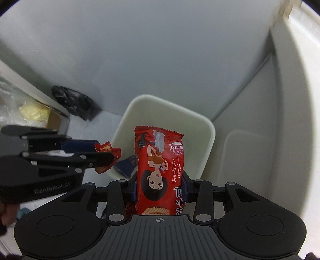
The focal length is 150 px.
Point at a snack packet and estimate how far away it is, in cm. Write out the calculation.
Location: (160, 170)
Edges: (137, 170), (183, 170)
Size in the image = 183 - 137 = 46 px
Physical size ≈ 3.4 cm
Distance from the camera = focal length * physical size / size in the image = 150 * 3.4 / 46 = 11.1 cm
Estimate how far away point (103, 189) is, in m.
0.084
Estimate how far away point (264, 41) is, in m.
0.122
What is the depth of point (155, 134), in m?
0.120
